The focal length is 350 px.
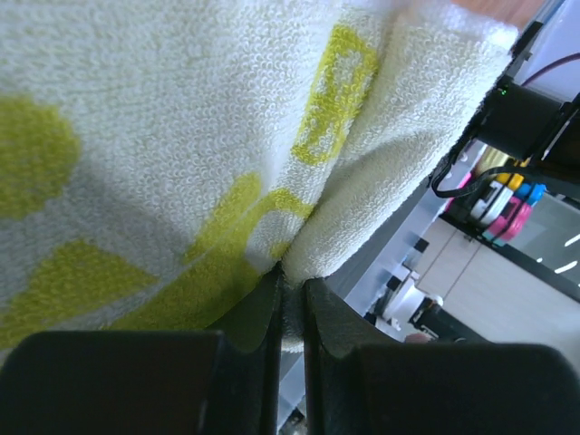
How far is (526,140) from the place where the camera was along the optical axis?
0.33 m

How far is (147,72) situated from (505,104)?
0.37 metres

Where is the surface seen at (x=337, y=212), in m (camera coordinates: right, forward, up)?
(0.013, 0.112, 0.002)

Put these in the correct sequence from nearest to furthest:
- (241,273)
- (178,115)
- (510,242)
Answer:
(178,115) → (241,273) → (510,242)

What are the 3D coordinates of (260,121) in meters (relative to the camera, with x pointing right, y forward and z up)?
(-0.008, 0.081, 0.023)

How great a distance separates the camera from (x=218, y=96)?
71mm

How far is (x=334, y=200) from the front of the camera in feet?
0.37

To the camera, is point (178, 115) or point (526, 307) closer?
point (178, 115)

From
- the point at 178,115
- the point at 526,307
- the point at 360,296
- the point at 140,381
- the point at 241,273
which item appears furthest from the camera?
the point at 526,307

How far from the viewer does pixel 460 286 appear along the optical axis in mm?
3311

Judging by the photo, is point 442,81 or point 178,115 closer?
point 178,115

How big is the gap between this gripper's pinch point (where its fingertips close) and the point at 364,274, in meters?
0.27

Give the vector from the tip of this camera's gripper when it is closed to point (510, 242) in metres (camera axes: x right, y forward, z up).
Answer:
(2.052, 3.201, -0.193)

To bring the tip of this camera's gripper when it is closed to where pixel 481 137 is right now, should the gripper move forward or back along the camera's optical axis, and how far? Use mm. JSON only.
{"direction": "forward", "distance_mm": 212}

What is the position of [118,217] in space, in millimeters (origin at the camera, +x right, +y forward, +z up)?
(-33, 65, 0)

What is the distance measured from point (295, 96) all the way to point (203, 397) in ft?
0.24

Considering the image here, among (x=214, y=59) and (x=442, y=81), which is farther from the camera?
(x=442, y=81)

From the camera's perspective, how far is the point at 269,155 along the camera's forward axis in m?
0.09

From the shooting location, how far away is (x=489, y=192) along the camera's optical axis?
10.974 feet

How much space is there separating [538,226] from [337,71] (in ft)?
12.82

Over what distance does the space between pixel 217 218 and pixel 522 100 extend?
1.176ft

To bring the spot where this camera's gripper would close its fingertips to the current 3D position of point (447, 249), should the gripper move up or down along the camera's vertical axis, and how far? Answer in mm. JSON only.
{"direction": "down", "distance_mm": 268}

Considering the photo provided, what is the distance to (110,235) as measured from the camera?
2.58 inches

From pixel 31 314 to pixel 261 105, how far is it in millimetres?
59

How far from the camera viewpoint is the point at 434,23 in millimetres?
80

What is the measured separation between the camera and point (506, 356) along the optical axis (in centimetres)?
3.3

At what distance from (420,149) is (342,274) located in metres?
0.21
